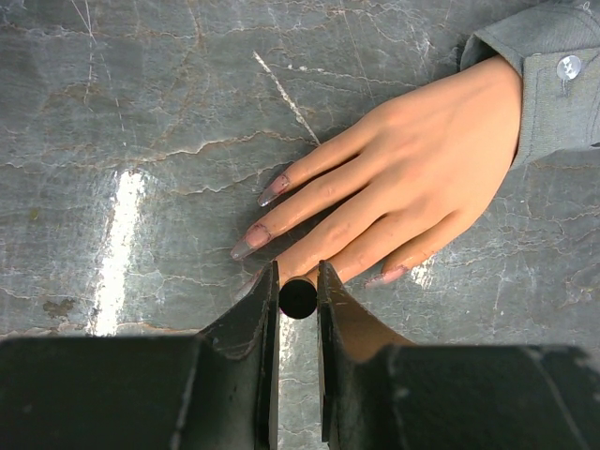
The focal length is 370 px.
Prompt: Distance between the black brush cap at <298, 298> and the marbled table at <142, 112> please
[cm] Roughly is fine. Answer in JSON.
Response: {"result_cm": 12}

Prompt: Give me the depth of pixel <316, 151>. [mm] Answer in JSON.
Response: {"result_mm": 192}

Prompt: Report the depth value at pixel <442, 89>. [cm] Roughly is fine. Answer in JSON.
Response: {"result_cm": 19}

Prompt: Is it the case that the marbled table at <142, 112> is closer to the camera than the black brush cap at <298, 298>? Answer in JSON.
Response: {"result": false}

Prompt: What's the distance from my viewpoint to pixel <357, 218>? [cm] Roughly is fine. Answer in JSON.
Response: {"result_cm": 19}

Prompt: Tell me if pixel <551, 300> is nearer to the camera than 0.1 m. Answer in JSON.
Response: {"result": false}

